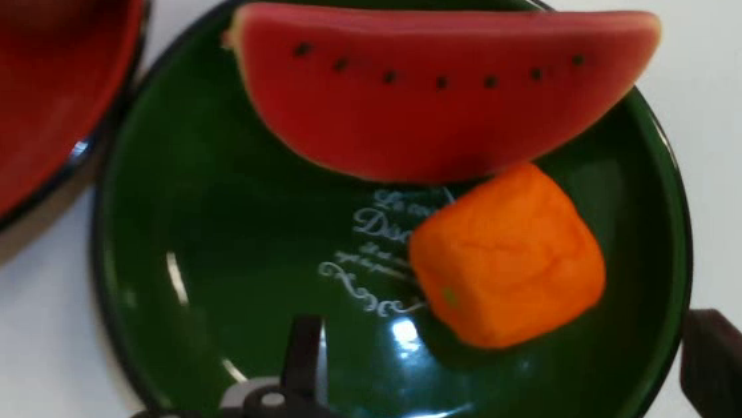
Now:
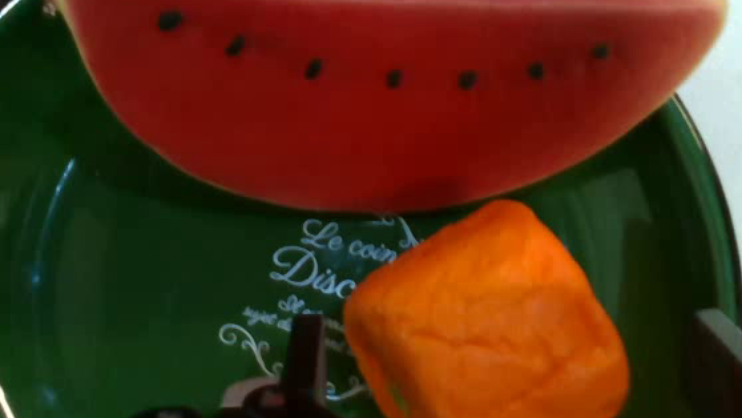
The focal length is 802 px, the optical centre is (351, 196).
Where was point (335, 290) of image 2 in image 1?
[399, 238]
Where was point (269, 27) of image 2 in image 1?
[363, 50]
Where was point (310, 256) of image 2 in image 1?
[381, 214]
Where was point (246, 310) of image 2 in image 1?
[338, 253]
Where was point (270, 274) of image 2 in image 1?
[353, 228]
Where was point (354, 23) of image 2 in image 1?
[416, 45]
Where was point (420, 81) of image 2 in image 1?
[459, 83]
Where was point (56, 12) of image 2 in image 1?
[229, 48]
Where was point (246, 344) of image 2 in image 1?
[338, 275]
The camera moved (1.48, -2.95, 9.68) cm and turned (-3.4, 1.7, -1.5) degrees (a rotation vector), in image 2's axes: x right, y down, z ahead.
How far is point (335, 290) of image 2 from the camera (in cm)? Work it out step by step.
Same point in image 1: (399, 238)
Lens distortion: small
Without the rotation = (399, 238) rotated by (3.4, -1.7, 1.5) degrees = (375, 191)
Parallax in y = 191 - 290 = -99 px
Pixels from centre = 191 - 196 = -5 px
Depth = (focal length * move down - pixels from centre * move ahead) / parallax = (802 * (-2.95) - (-5) * 9.68) / (-99) = (-2365.9 - (-48.4)) / (-99) = -2317.5 / (-99) = 23.4 cm
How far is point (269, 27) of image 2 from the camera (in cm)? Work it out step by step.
Same point in image 1: (363, 50)
Lens distortion: small
Without the rotation = (363, 50) rotated by (3.4, -1.7, 1.5) degrees = (344, 0)
Parallax in x = 344 - 269 = 75 px
Pixels from centre = 344 - 351 = -7 px
Depth = (focal length * move right - pixels from centre * move ahead) / parallax = (802 * 1.48 - (-7) * 9.68) / 75 = (1186.96 - (-67.76)) / 75 = 1254.72 / 75 = 16.7 cm
